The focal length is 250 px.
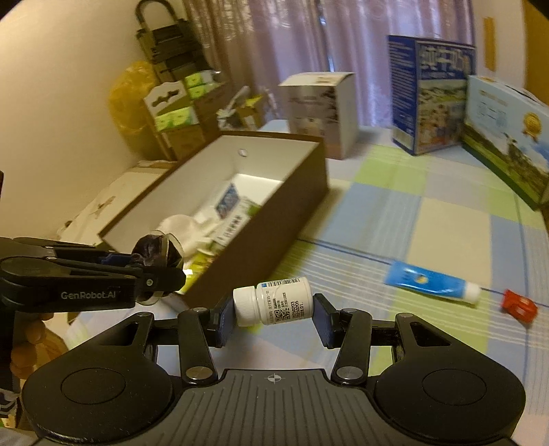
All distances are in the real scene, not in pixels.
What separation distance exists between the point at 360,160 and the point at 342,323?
0.52 m

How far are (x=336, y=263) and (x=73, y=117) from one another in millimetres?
1694

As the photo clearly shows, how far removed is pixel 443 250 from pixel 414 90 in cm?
32.9

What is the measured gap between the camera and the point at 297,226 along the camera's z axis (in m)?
0.41

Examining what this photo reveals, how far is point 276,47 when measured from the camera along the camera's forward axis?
1337 millimetres

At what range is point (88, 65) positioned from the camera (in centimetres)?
99.7

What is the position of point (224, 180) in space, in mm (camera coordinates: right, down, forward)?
(-116, -129, 578)

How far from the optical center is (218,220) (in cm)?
44.5

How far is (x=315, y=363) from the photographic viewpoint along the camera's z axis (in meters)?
0.27

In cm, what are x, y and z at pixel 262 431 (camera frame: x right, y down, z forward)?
(-0.2, 3.8, 4.0)

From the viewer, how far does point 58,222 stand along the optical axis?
1220 mm

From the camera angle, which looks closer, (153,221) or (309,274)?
(309,274)

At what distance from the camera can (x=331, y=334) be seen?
0.311ft

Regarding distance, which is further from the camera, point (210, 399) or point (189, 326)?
point (189, 326)

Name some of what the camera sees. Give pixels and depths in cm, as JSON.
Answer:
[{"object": "white pill bottle", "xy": [275, 302], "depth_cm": 12.9}]

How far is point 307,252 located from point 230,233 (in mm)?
121

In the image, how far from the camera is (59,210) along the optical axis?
1210mm

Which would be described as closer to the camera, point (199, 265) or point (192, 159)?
point (199, 265)
